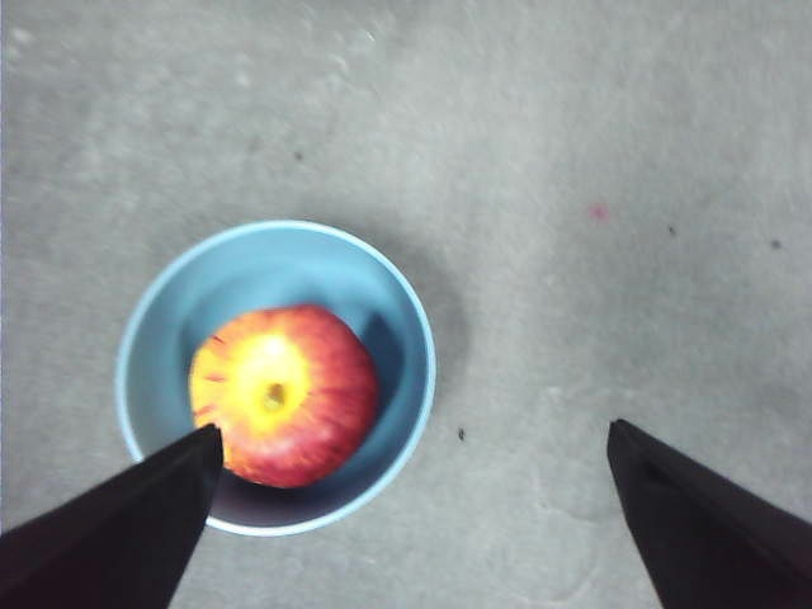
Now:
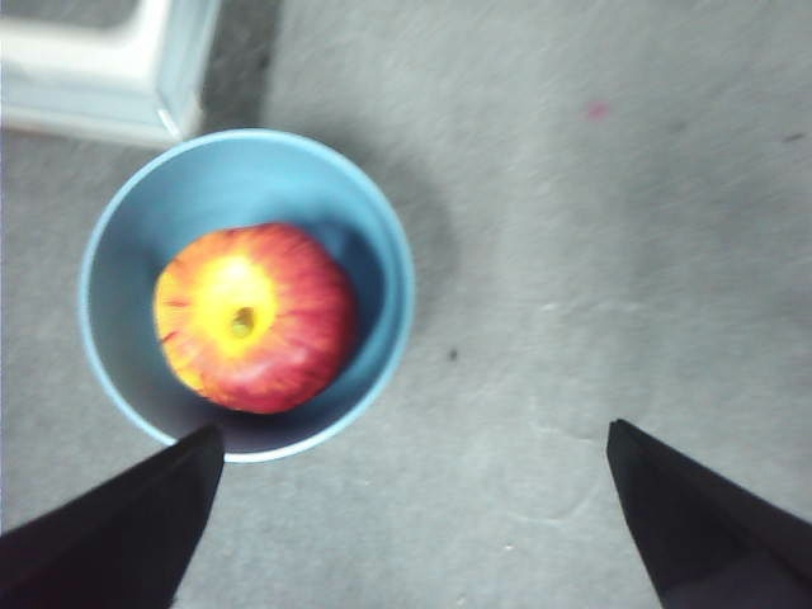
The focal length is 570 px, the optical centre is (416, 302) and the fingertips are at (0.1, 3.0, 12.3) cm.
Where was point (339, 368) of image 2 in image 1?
[358, 445]
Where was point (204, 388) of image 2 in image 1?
[232, 461]
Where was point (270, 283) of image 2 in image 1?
[305, 362]
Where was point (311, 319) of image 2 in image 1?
[340, 397]
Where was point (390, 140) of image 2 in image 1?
[409, 231]
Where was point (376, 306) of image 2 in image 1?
[394, 385]
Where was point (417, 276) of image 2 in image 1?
[435, 358]
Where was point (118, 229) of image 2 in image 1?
[159, 306]
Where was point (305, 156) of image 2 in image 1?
[340, 245]
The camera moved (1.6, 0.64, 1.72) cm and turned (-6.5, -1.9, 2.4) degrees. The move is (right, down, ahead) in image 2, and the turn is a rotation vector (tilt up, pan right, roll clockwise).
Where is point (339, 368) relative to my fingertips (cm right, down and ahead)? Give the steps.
Same point in image 1: (358, 445)
Lens distortion: small
Without the rotation = (358, 445) rotated by (6.5, 1.9, -2.4) degrees = (383, 379)
Disparity in x = 383 - 339 = 44 px
Pixels from centre = 383 - 416 = -33 px
Depth = (focal length * move right - pixels from centre * move ahead) / disparity = (570 * 1.6 - (-33) * 1.72) / 44 = (912 - (-56.76)) / 44 = 968.76 / 44 = 22.0 cm
Right of the camera = (x - centre x) * depth / focal length = (339 - 416) * 22.0 / 570 = -3.0 cm
Down from the camera = (y - centre y) * depth / focal length = (368 - 302) * 22.0 / 570 = 2.5 cm
Offset = (right, down, depth) - fingertips = (-3.0, 2.5, 22.0) - (0.1, 3.0, 12.3) = (-3.1, -0.5, 9.7) cm
Between the fingers? no
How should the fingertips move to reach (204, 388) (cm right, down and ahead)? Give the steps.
Same point in image 1: (232, 461)
Lens distortion: small
Without the rotation = (232, 461) rotated by (6.5, 1.9, -2.4) degrees = (262, 399)
Disparity in x = 262 - 204 = 58 px
Pixels from centre = 262 - 416 = -154 px
Depth = (focal length * move right - pixels from centre * move ahead) / disparity = (570 * 1.6 - (-154) * 1.72) / 58 = (912 - (-264.88)) / 58 = 1176.88 / 58 = 20.3 cm
Right of the camera = (x - centre x) * depth / focal length = (204 - 416) * 20.3 / 570 = -7.6 cm
Down from the camera = (y - centre y) * depth / focal length = (388 - 302) * 20.3 / 570 = 3.1 cm
Offset = (right, down, depth) - fingertips = (-7.6, 3.1, 20.3) - (0.1, 3.0, 12.3) = (-7.7, 0.1, 8.0) cm
Between the fingers? no
